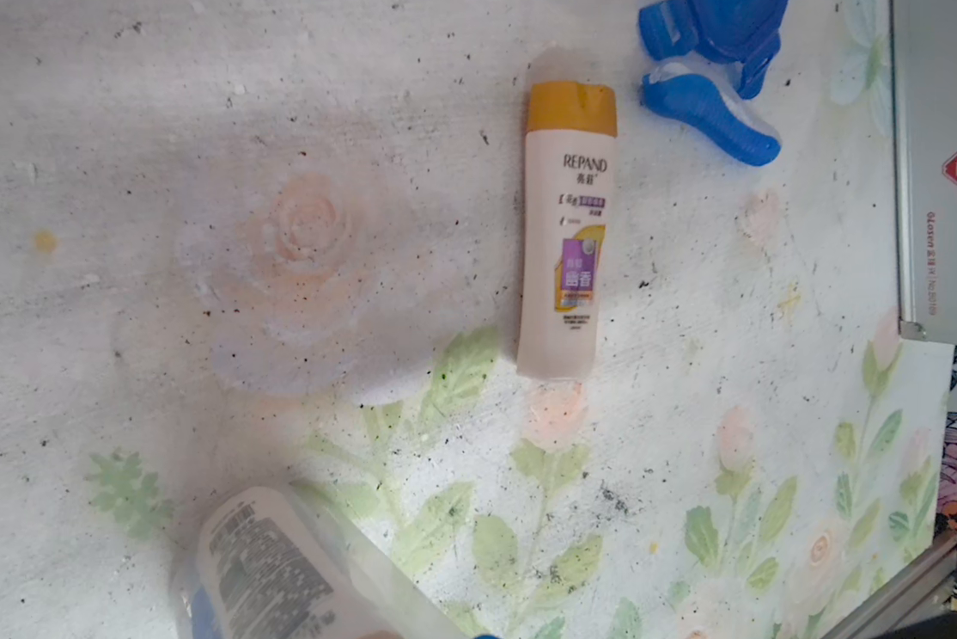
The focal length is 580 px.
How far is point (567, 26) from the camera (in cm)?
26.0
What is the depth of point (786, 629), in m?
0.448
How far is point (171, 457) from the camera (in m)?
0.209
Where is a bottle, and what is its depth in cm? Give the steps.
Position in the image: (569, 112)
Edges: (525, 228), (606, 232)
Apparent size = sqrt((606 - 525)^2 + (232 - 228)^2) = 81 px
True size ≈ 3.5 cm
Depth = focal length * true size / apparent size = 580 * 3.5 / 81 = 25.1 cm
